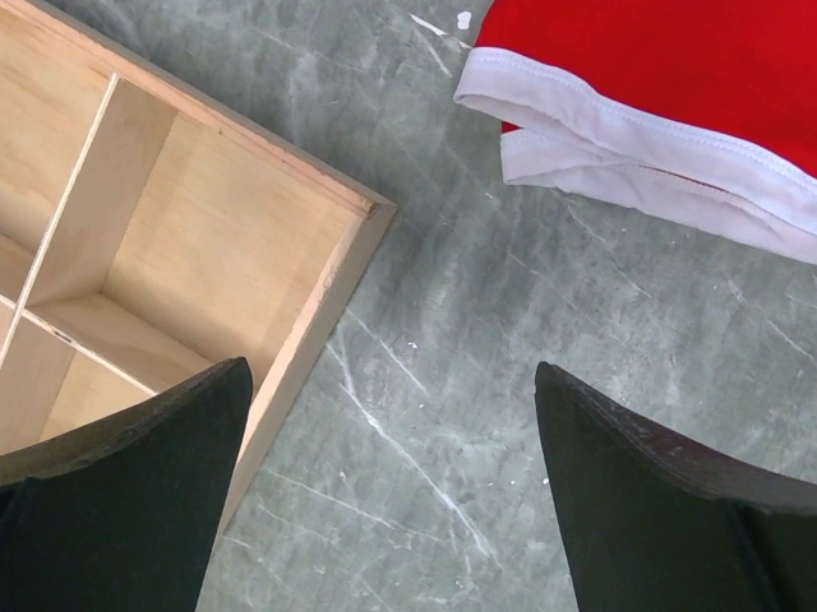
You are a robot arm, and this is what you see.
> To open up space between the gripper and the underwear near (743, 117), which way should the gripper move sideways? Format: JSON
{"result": "left"}
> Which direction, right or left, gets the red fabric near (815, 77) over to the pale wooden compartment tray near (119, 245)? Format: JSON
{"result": "left"}
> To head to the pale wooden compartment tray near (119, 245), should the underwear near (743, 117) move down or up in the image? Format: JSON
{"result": "down"}
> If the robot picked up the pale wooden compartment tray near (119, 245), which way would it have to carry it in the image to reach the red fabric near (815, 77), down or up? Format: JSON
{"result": "up"}
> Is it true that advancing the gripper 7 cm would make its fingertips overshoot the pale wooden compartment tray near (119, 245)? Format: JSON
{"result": false}
